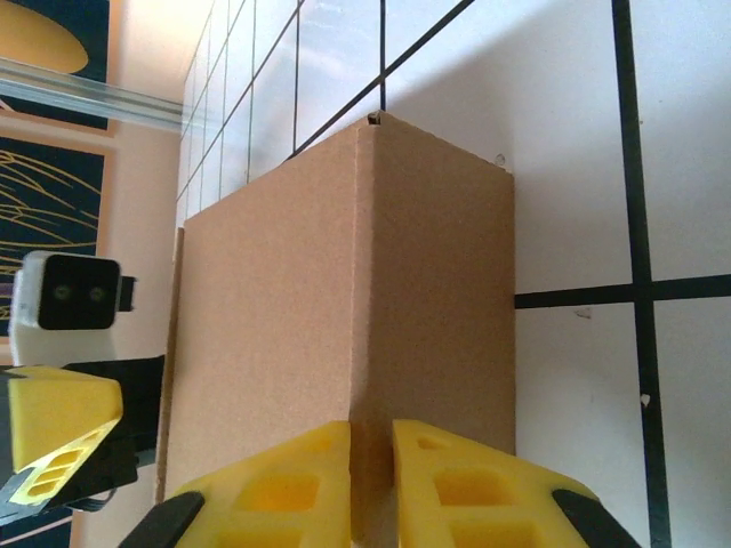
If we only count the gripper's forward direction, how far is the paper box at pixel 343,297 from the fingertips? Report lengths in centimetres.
1.7 centimetres
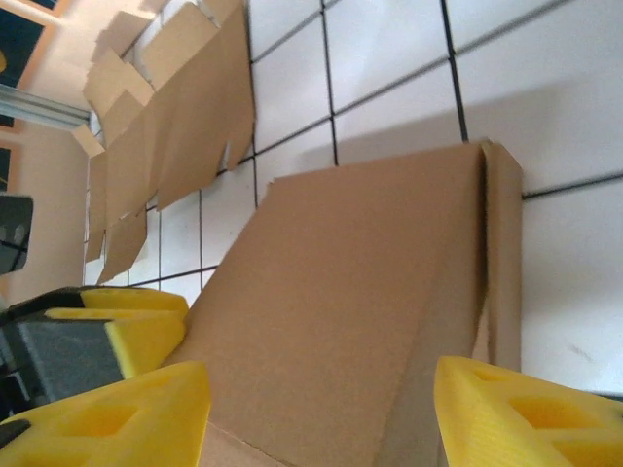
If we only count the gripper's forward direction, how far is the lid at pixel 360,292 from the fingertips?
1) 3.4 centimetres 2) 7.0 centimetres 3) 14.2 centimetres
2)
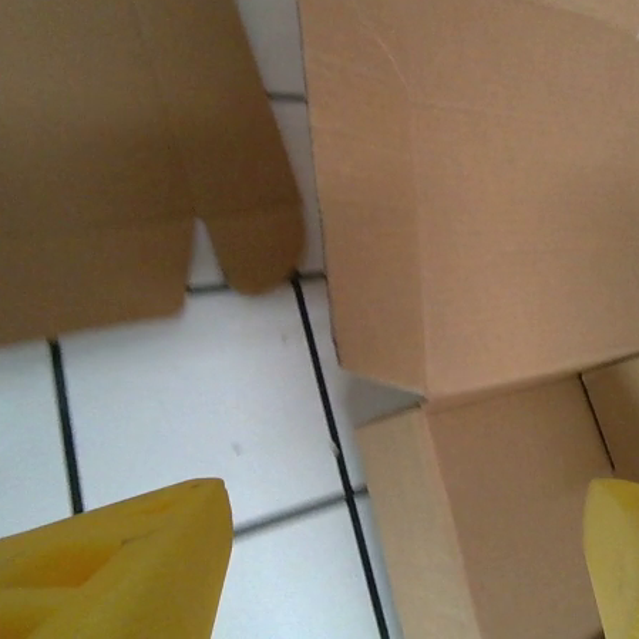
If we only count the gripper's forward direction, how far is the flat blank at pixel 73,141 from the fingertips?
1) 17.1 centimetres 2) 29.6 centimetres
1)
